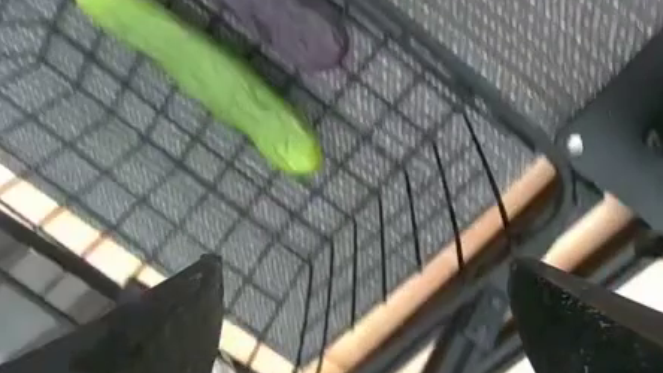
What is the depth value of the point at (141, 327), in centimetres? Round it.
7 centimetres

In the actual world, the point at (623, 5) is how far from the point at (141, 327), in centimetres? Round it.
27 centimetres

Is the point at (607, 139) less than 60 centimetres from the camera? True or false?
true

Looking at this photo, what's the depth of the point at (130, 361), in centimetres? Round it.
6 centimetres

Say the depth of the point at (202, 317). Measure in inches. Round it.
3 inches

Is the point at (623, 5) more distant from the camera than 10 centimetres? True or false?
true

